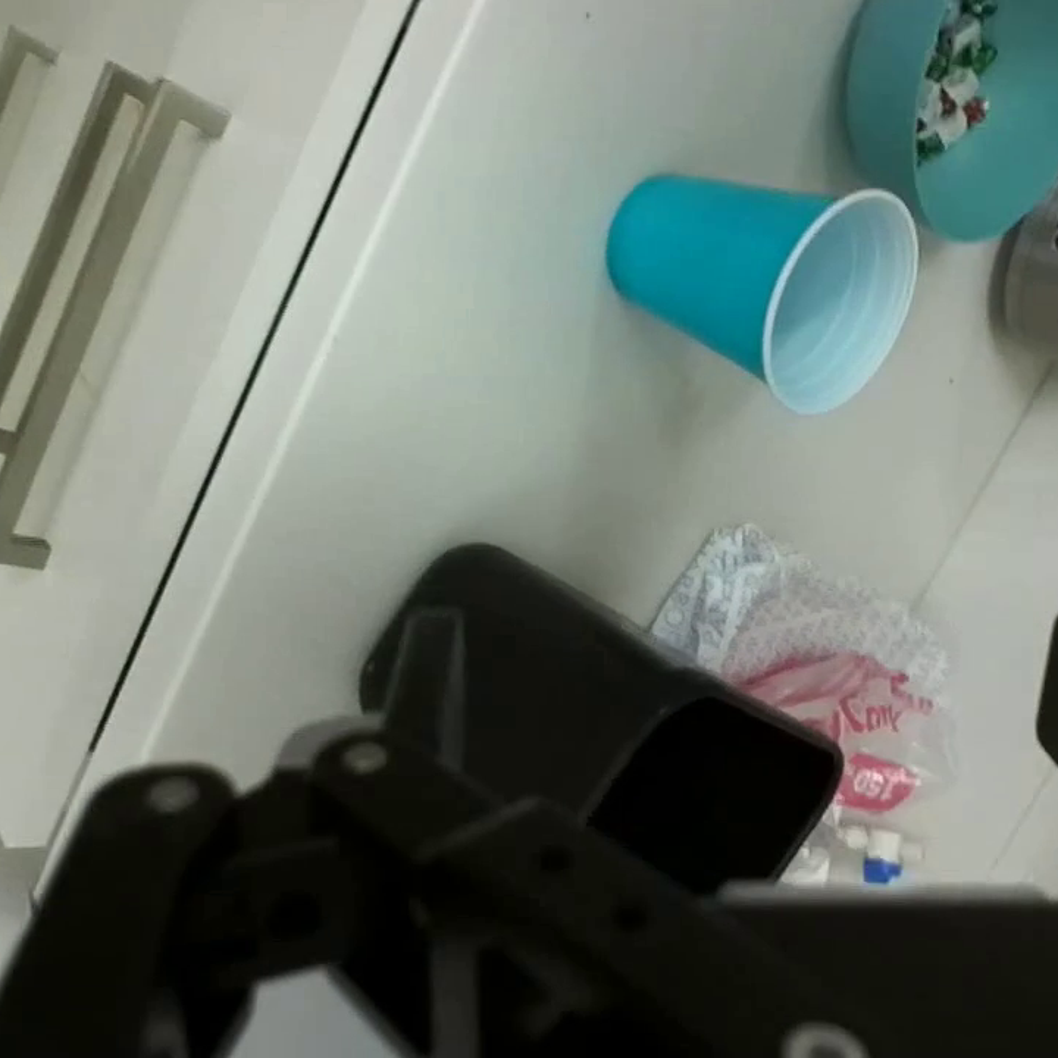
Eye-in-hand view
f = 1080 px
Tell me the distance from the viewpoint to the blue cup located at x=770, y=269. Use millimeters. About 432 millimeters from the camera.
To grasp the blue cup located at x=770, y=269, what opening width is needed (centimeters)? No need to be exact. 8 centimeters wide.
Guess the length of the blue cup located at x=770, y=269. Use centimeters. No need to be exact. My estimate is 13 centimeters.
